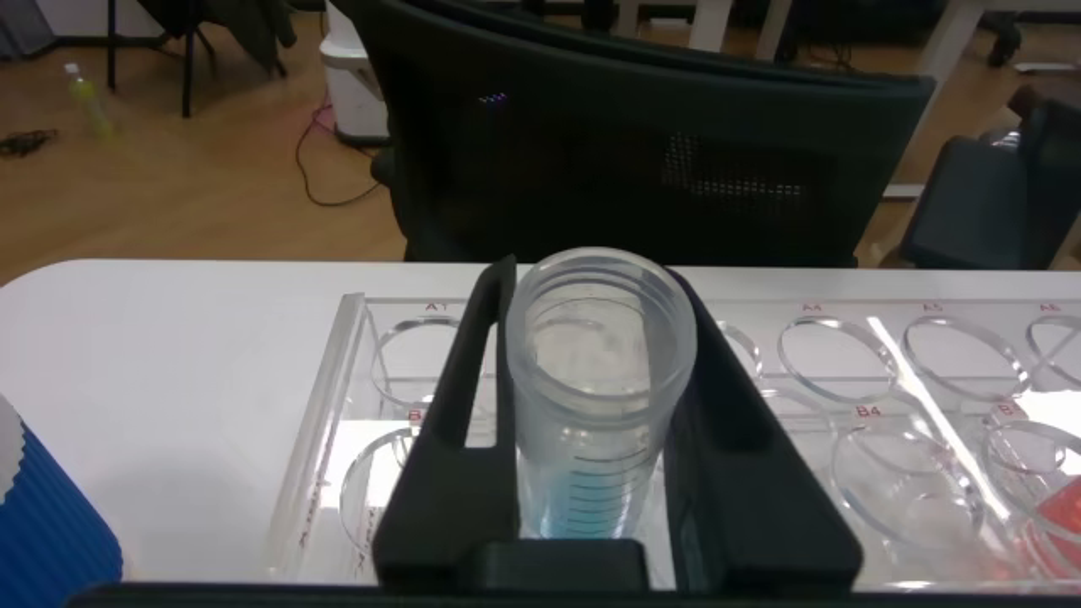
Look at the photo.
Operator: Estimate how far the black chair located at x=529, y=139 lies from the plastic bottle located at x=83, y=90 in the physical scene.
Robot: 1952 millimetres
